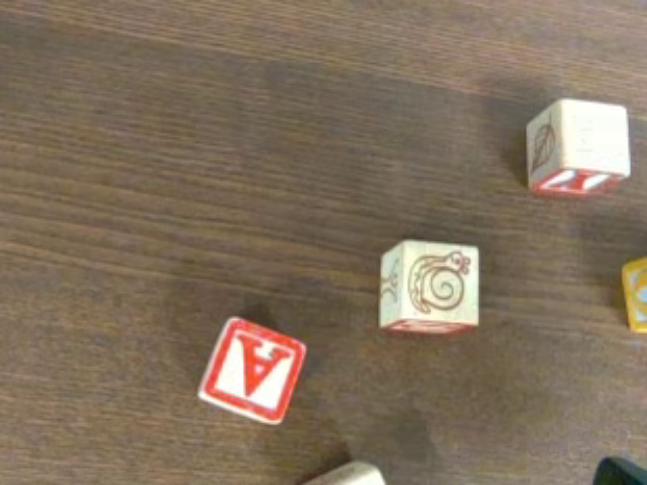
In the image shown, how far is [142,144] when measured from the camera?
28.4cm

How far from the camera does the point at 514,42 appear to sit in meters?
0.340

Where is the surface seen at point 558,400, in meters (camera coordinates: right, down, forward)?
(0.099, 0.068, 0.296)

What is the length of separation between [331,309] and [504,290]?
0.257 feet

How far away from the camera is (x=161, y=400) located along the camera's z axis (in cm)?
25.9

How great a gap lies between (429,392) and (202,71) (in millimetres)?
170

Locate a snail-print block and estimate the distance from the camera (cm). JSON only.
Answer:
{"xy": [429, 286], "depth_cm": 26.2}

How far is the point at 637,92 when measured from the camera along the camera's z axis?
1.142 feet

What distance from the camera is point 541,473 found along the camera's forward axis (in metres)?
0.286

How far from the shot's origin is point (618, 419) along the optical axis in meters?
0.300

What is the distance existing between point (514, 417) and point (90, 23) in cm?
25.0

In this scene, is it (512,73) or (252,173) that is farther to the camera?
(512,73)

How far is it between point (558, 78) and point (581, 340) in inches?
5.01

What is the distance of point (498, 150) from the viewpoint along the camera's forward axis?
1.056ft

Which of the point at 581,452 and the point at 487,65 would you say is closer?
the point at 581,452

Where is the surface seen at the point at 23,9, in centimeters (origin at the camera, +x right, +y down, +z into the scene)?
(-13.2, -10.3, 28.8)

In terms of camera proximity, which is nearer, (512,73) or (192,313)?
(192,313)

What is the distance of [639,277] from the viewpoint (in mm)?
306
